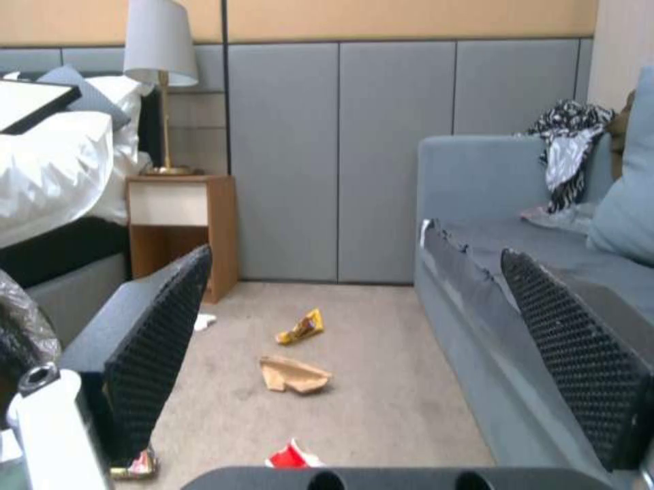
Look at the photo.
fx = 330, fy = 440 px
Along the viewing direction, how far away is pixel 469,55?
Approx. 156 cm.

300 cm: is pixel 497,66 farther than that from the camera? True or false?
False.

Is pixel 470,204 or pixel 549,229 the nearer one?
Pixel 549,229.

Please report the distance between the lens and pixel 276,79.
Approx. 167 cm.

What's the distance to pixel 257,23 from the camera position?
Approx. 164 cm.

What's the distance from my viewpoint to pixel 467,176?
Approx. 149 cm.

